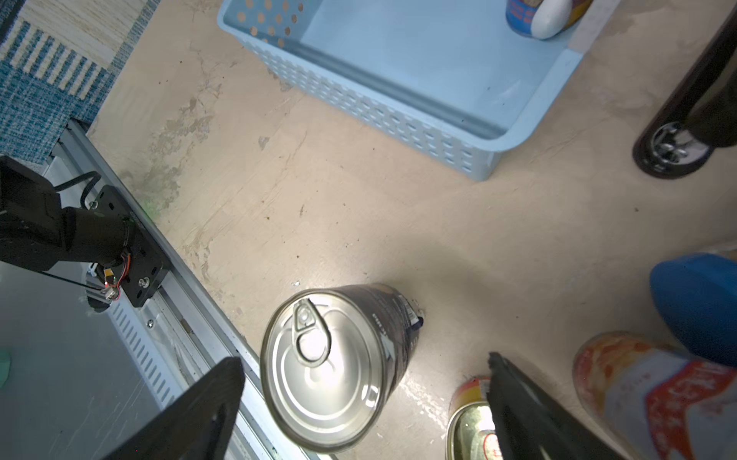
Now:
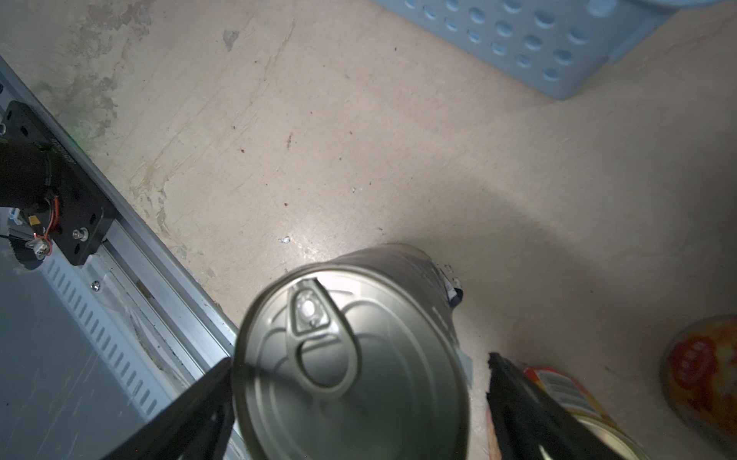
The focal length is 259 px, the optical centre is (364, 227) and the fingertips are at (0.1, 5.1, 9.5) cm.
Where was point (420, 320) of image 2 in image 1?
[362, 319]
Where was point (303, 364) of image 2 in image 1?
[300, 348]
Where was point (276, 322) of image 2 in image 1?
[286, 325]
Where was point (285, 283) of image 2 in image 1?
[292, 302]
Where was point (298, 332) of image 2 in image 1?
[298, 329]
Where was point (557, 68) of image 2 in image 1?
[467, 166]
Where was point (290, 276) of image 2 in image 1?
[294, 298]
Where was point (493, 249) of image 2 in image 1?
[445, 286]
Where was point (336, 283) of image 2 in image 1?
[319, 300]
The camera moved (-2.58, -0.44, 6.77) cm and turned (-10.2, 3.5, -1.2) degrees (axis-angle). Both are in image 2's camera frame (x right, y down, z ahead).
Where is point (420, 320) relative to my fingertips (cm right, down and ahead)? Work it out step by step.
Same point in image 1: (362, 319)
Lens distortion: small
With the camera's turn undone = (362, 319) rotated by (10.2, -3.5, 1.2) degrees = (345, 270)
Parallax in x = 345 - 420 = -75 px
Pixels from centre = 345 - 364 = -19 px
Depth = (focal length × move right - pixels from centre × move ahead) / parallax = (259 × (-2.58) - (-19) × 6.77) / (-75) = (-668.22 - (-128.63)) / (-75) = -539.59 / (-75) = 7.2 cm
Right of the camera ≈ 1.6 cm
Down from the camera ≈ 2.4 cm
From the fingertips = (right, down, depth) - fingertips = (1.6, 2.4, 7.2) - (0.1, 5.1, 9.5) = (1.5, -2.7, -2.3) cm
Between the fingers? no
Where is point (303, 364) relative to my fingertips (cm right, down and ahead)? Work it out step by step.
Same point in image 1: (300, 348)
Lens distortion: small
With the camera's turn undone = (300, 348) rotated by (10.2, -3.5, 1.2) degrees = (286, 296)
Parallax in y = 296 - 364 = -68 px
Pixels from centre = 296 - 227 = 69 px
Depth = (focal length × move down - pixels from centre × move ahead) / parallax = (259 × (-0.44) - 69 × 6.77) / (-68) = (-113.96 - 467.13) / (-68) = -581.09 / (-68) = 8.5 cm
Right of the camera ≈ -2.0 cm
Down from the camera ≈ 4.2 cm
From the fingertips = (right, down, depth) - fingertips = (-2.0, 4.2, 8.5) - (0.1, 5.1, 9.5) = (-2.1, -0.9, -1.0) cm
Between the fingers? maybe
